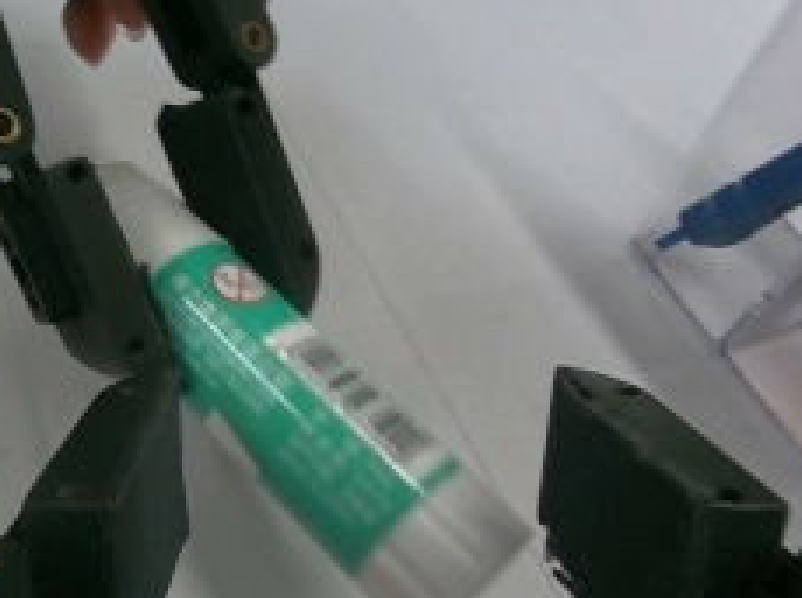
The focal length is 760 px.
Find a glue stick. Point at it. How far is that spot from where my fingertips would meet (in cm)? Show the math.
Where the fingertips would meet: pixel (356, 428), depth ≈ 11.2 cm
Glue stick: pixel (404, 515), depth ≈ 10.7 cm
Ahead = object depth − fingertip depth = 10.7 − 11.2 = -0.5 cm
Right of the fingertips ≈ 0.6 cm
Down from the fingertips ≈ 1.2 cm
Total distance = √(ahead² + right² + down²) = √((-0.5)² + 0.6² + 1.2²) = 1.4 cm
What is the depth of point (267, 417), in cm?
11.5
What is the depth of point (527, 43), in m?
0.275
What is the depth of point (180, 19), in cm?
13.3
